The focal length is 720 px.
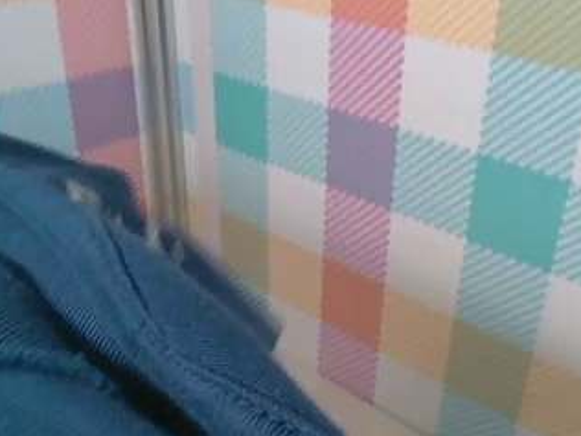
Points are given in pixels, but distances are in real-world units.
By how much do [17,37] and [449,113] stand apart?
1.462ft

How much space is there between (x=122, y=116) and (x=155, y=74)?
0.07 m

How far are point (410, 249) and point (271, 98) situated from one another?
225 mm

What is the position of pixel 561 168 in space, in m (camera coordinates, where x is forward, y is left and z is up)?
(0.581, -0.222, 0.041)

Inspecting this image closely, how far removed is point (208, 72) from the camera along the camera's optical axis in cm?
85.3

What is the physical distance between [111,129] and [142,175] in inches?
3.17

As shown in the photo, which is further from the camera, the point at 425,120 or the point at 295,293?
the point at 295,293

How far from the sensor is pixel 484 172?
2.081ft

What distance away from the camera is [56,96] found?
2.681 feet

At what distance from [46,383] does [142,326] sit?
0.01 m

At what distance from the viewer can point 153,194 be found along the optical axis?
3.135 ft

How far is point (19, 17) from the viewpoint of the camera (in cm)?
76.0

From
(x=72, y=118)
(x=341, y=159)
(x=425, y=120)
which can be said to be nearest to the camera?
(x=425, y=120)

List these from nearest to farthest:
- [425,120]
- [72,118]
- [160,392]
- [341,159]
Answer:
1. [160,392]
2. [425,120]
3. [341,159]
4. [72,118]

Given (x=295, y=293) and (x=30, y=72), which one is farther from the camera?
(x=295, y=293)

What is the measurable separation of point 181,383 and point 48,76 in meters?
0.79

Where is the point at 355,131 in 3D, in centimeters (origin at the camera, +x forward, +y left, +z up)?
(72.5, -6.6, 8.5)

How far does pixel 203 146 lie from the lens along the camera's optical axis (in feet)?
2.98

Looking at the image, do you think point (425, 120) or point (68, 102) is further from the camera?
point (68, 102)

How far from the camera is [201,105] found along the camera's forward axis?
0.88m

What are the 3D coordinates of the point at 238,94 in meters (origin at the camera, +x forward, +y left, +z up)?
(0.831, 0.058, 0.138)

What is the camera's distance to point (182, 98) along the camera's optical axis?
0.90 meters

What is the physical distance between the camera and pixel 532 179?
0.60m
